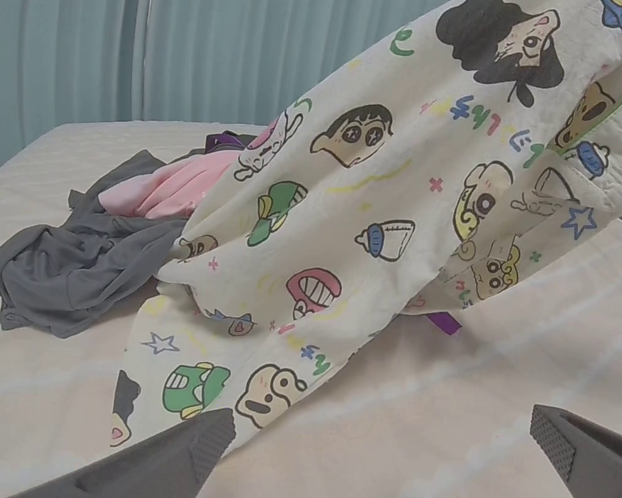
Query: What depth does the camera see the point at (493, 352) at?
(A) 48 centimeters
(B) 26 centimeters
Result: B
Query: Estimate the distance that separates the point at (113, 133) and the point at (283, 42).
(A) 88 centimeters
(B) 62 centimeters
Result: A
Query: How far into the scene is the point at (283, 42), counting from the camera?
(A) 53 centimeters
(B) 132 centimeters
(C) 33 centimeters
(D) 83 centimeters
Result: B
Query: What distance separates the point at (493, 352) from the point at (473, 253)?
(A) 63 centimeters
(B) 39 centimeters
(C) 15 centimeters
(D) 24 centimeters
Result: C
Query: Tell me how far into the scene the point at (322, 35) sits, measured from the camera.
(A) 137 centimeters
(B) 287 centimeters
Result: A
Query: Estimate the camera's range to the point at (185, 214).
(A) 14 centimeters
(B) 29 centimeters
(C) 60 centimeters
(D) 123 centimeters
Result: B
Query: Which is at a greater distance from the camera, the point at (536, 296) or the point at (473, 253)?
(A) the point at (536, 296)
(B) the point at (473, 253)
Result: A
